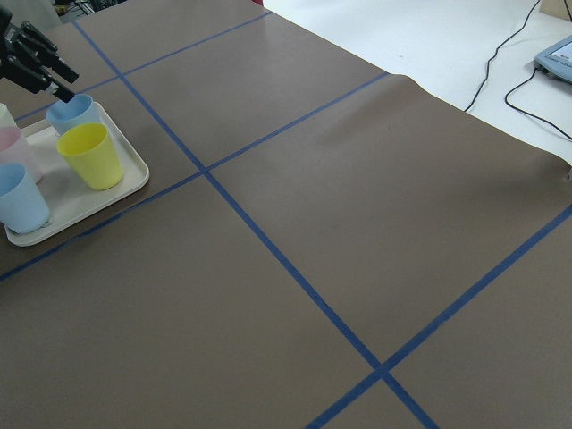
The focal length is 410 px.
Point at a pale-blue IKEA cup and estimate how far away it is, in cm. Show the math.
Position in the image: (76, 112)
Endpoints: (48, 121), (96, 105)
Span in the image = √((96 - 48)² + (121 - 105)²) = 51 px
Real span ≈ 7.8 cm
Depth = focal length × real span / span in the image = 410 × 7.8 / 51 = 62.7 cm
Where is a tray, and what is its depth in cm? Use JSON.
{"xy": [72, 201], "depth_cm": 64.4}
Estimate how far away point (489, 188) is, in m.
0.565
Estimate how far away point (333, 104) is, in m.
0.735
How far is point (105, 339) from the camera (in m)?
0.483
